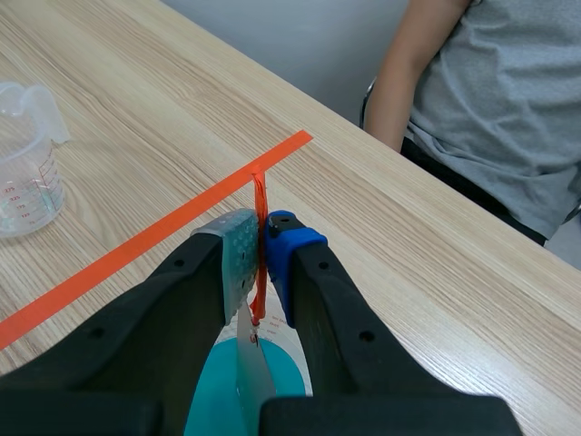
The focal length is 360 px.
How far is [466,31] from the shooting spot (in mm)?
610

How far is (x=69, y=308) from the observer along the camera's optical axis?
0.909ft

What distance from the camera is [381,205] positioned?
1.295ft

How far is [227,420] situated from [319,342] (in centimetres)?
17.3

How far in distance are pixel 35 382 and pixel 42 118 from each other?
331mm

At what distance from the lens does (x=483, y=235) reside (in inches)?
15.38

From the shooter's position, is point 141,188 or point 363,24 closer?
point 141,188

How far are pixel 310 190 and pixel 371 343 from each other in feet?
1.09

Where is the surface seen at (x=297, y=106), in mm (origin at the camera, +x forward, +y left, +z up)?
(480, -2, 148)

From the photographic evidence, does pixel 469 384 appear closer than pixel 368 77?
Yes

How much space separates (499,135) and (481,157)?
46mm

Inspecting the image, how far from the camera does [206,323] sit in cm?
9.5

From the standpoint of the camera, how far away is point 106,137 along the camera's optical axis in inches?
15.46

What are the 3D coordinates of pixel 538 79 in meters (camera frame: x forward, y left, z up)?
(0.569, -0.395, 0.223)

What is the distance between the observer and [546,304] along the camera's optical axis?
1.144ft

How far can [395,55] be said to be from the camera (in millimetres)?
650

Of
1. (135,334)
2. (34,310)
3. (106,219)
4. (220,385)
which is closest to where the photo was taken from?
(135,334)

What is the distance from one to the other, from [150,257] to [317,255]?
258 mm

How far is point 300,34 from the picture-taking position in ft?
2.77

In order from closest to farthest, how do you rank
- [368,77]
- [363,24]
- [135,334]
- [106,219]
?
[135,334] < [106,219] < [363,24] < [368,77]

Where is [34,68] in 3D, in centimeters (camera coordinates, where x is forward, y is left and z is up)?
(44.3, 32.9, 18.7)

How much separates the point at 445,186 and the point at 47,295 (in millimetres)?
419

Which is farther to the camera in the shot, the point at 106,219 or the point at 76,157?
the point at 76,157
